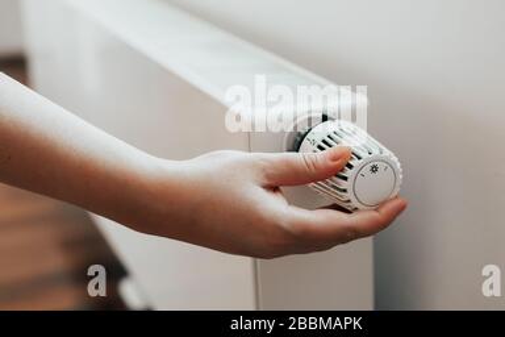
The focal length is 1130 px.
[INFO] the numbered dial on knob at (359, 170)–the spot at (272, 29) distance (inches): 12.2
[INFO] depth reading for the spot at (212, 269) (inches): 38.5
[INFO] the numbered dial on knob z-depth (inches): 29.8
